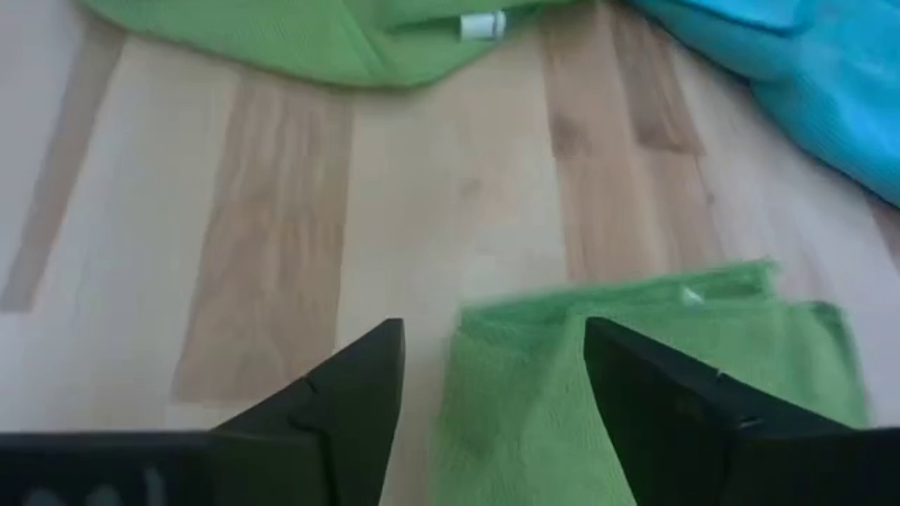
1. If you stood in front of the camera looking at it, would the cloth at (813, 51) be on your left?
Yes.
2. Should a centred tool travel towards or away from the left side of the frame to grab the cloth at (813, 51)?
Away from.
